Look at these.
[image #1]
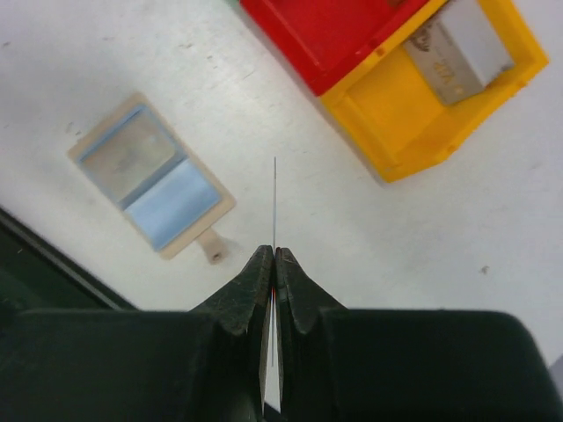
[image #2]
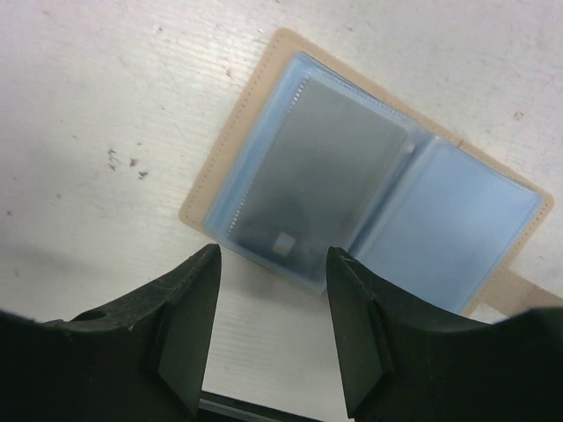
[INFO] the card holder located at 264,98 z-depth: 7 inches
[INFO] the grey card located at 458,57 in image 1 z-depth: 14 inches
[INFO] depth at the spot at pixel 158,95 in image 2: 7 inches
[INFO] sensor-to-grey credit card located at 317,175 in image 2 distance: 7 inches
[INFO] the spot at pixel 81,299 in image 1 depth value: 16 inches
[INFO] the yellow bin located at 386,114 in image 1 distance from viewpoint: 16 inches
